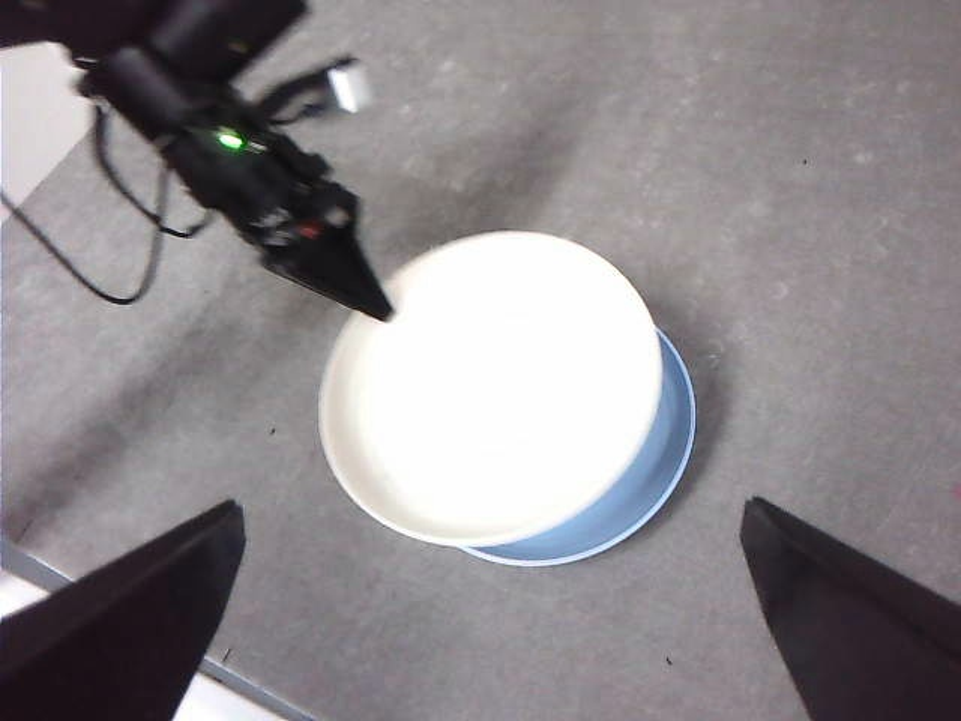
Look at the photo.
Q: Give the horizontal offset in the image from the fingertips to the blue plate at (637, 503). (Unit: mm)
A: The side offset from the fingertips to the blue plate at (637, 503) works out to 86 mm to the right.
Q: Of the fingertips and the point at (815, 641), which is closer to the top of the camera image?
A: The fingertips are nearer the top of the camera image than the point at (815, 641).
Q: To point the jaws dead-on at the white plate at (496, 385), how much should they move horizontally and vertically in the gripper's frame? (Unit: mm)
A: The sideways and vertical offset from the gripper's axis to the white plate at (496, 385) is 2 mm to the right and 84 mm down.
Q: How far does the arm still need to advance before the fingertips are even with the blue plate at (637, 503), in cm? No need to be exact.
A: Projected onto the approach axis, the distance from the fingertips to the blue plate at (637, 503) comes to 24 cm.
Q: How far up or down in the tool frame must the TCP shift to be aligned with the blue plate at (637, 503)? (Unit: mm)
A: The TCP, moving up or down in the gripper frame to center on the blue plate at (637, 503), needs to go 154 mm down.
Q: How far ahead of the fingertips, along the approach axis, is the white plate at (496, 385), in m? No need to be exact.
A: Projected onto the approach axis, the distance from the fingertips to the white plate at (496, 385) comes to 0.25 m.
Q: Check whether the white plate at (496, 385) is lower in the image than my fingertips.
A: No.
